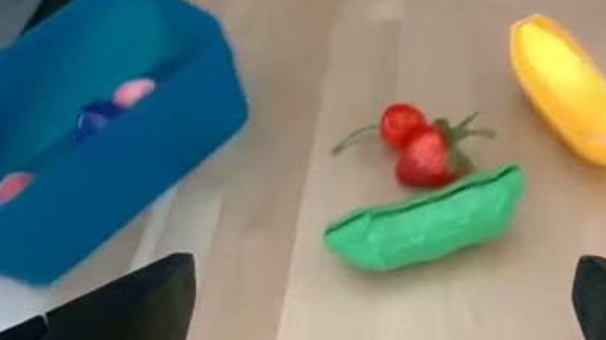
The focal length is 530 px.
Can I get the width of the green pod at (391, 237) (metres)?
around 0.028 metres
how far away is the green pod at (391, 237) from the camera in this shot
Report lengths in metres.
around 0.232 metres
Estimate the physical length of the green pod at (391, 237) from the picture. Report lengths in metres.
around 0.084 metres
